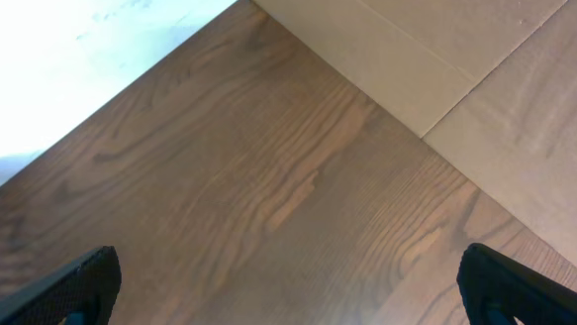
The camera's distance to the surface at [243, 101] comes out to 0.546 metres.
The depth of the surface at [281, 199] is 0.497 metres.
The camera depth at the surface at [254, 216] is 0.490 metres.
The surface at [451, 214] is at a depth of 0.486 metres.
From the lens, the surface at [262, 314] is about 0.451 metres away.
